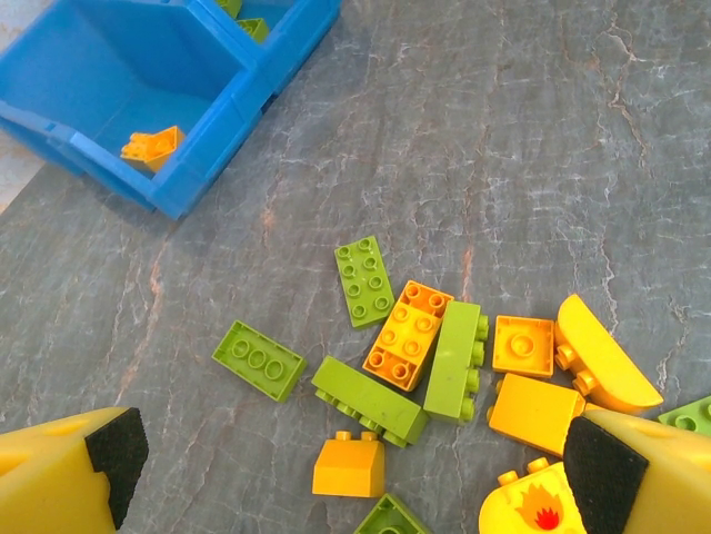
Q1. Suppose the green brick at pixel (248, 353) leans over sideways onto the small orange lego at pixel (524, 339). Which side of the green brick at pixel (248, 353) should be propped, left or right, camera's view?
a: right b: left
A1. a

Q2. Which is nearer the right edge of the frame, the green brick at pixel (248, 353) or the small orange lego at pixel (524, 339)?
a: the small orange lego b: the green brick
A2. a

